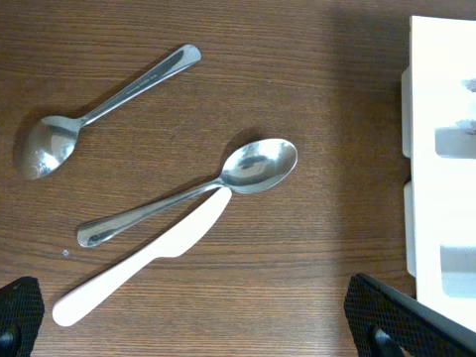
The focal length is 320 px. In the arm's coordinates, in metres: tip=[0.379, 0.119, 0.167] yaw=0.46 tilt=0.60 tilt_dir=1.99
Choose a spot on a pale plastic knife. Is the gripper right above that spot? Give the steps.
Pale plastic knife: at (170, 246)
Spot straight below the gripper: (189, 248)
Error right in the picture ≈ -0.016 m
Error up in the picture ≈ 0.001 m
Picture right, in the arm's axes = (cos(yaw), sin(yaw)) = (cos(0.46), sin(0.46)) = (0.896, 0.444)
Picture up, in the arm's axes = (-sin(yaw), cos(yaw)) = (-0.444, 0.896)
Move = error right × picture right + error up × picture up = -0.016 × (0.896, 0.444) + 0.001 × (-0.444, 0.896) = (-0.015, -0.006) m
Target = tip + move = (0.379, 0.119) + (-0.015, -0.006) = (0.364, 0.113) m
Length of the move = √((-0.015)² + (-0.006)²) = 0.016 m
Lined up (within 0.02 m)? 0.016 < 0.02, so yes
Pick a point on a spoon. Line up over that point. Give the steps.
Spoon: at (262, 162)
Spot straight below the gripper: (189, 248)
Error right in the picture ≈ 0.062 m
Error up in the picture ≈ 0.074 m
Picture right, in the arm's axes = (cos(yaw), sin(yaw)) = (cos(0.46), sin(0.46)) = (0.896, 0.444)
Picture up, in the arm's axes = (-sin(yaw), cos(yaw)) = (-0.444, 0.896)
Move = error right × picture right + error up × picture up = 0.062 × (0.896, 0.444) + 0.074 × (-0.444, 0.896) = (0.023, 0.094) m
Target = tip + move = (0.379, 0.119) + (0.023, 0.094) = (0.402, 0.213) m
Length of the move = √(0.023² + 0.094²) = 0.097 m
Already lined up (within 0.02 m)? 0.097 ≥ 0.02, so no
